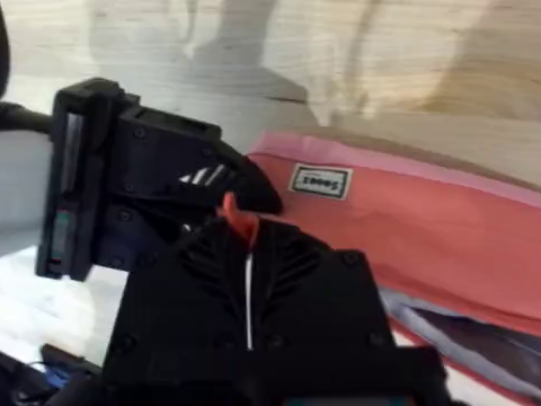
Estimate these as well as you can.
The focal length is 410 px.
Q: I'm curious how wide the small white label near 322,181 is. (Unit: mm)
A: About 18 mm across.
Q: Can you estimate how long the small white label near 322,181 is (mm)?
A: 34 mm or so.
